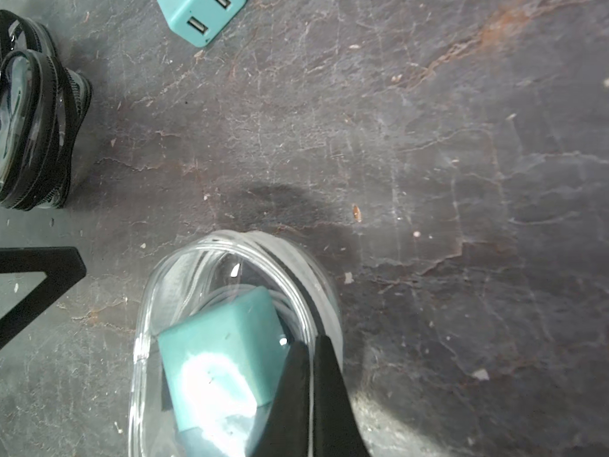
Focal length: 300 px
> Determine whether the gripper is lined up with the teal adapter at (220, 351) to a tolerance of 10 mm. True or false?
False
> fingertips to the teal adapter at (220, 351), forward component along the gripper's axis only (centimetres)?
0.5 cm
